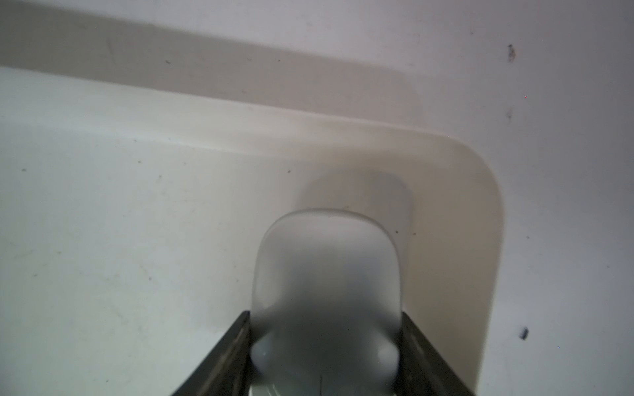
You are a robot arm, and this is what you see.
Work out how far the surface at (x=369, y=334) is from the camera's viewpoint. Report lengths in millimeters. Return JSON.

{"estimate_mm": 76}

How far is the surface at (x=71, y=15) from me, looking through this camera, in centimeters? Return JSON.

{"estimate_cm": 8.8}

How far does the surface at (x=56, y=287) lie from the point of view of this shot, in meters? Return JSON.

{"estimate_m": 0.096}

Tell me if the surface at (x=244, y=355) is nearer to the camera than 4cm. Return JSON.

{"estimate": false}

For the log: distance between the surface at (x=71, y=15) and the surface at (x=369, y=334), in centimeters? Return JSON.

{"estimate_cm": 16.1}

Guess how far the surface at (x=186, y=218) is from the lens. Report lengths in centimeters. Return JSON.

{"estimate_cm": 10.0}

